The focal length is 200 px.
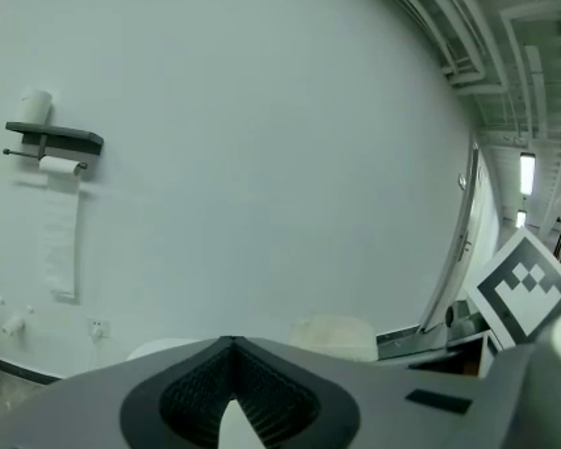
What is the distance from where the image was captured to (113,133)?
0.409 meters

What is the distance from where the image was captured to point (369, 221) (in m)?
0.961

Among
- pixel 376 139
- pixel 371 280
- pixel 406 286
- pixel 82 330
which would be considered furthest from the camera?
pixel 406 286

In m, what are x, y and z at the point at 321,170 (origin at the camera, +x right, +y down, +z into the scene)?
(0.157, -0.206, 0.766)

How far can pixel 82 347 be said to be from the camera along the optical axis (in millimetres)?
409

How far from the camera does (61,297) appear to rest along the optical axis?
368 millimetres

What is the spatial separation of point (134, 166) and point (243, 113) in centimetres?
37.1

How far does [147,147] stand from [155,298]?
1.582 feet

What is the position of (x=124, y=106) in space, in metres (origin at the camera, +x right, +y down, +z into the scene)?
(-0.416, -0.353, 0.411)

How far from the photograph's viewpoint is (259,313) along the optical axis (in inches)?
29.40

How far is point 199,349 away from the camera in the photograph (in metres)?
0.081

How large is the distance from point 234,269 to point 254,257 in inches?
3.20

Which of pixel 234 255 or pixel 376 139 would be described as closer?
pixel 234 255

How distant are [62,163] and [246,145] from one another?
1.714 ft

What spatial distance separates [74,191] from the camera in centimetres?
33.7

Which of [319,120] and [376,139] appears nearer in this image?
[319,120]

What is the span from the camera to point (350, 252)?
0.929 m

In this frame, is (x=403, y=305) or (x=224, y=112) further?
(x=403, y=305)

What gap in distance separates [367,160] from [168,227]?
856 millimetres

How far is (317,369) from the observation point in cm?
7.2

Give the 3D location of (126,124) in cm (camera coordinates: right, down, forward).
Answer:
(-41.1, -30.1, 42.4)

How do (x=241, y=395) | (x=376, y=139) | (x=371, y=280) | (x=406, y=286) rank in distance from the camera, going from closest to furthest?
(x=241, y=395) → (x=376, y=139) → (x=371, y=280) → (x=406, y=286)

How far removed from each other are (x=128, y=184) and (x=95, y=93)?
0.299 metres
